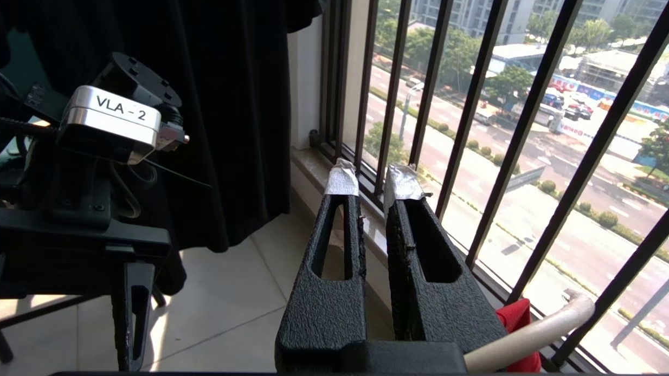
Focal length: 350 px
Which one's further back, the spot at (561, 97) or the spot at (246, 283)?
The spot at (246, 283)
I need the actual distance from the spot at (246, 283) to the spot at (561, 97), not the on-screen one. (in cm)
104.0 cm
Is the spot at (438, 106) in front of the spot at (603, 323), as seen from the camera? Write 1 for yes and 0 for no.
0
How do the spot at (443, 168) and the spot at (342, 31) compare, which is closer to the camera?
The spot at (443, 168)
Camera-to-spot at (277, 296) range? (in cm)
116.5 cm
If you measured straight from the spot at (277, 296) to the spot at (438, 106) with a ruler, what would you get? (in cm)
77.9 cm
